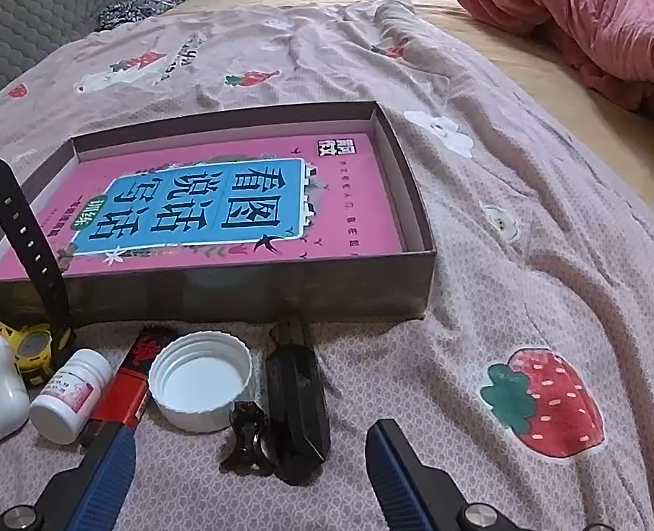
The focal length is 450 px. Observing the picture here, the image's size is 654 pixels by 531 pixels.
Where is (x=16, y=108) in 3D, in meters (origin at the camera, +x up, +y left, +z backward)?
(0.279, 0.492, -0.563)

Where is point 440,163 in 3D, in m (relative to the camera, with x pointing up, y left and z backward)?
(0.082, -0.093, -0.342)

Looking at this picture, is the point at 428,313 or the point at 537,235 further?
the point at 537,235

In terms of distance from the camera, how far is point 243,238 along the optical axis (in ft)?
0.898

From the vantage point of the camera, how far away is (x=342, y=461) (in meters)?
0.171

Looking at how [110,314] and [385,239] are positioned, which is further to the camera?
[385,239]

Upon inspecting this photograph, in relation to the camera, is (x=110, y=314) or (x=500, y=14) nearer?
(x=110, y=314)

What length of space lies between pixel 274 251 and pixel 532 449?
0.582 ft

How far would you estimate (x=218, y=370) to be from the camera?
0.206 metres

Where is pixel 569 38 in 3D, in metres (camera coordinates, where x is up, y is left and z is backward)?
(0.444, -0.485, -0.682)

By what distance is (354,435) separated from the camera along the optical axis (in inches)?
7.13

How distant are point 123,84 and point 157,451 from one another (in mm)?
593

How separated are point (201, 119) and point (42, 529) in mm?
381

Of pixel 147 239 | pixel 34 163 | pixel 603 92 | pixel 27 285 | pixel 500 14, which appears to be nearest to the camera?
pixel 27 285

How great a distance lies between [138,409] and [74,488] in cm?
11.8

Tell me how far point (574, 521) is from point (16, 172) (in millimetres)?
551

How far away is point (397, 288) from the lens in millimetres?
218

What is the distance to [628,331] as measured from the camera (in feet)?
0.685

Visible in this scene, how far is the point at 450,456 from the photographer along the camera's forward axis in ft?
0.560

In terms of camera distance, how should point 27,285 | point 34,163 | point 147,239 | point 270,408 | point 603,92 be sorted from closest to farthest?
point 270,408
point 27,285
point 147,239
point 34,163
point 603,92

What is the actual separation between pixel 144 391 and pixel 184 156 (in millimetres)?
248

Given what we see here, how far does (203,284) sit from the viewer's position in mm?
211

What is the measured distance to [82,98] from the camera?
0.547 m
